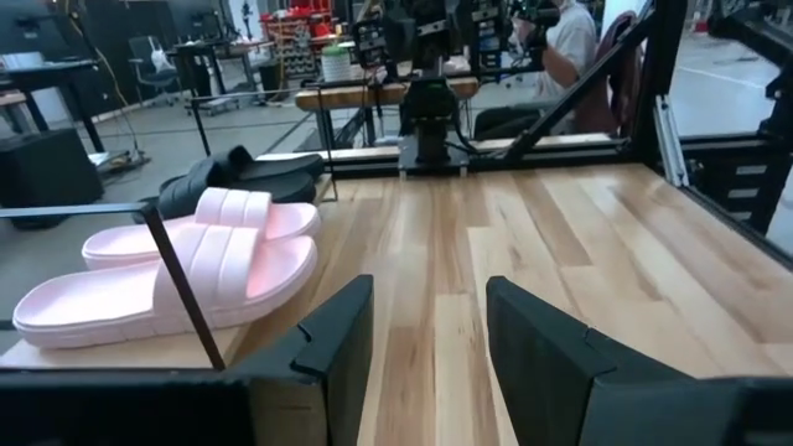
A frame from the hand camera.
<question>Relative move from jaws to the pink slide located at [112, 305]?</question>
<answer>Left 0.250 m, down 0.120 m, forward 0.192 m.</answer>
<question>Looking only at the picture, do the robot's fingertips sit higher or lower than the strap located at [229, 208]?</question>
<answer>Lower.</answer>
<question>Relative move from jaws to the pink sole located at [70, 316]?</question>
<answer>Left 0.278 m, down 0.124 m, forward 0.181 m.</answer>
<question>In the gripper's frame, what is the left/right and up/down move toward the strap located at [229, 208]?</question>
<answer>Left 0.192 m, down 0.073 m.</answer>
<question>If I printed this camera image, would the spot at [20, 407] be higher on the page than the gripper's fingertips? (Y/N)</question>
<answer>N.</answer>
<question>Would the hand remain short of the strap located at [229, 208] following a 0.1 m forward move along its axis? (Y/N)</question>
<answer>Y.</answer>
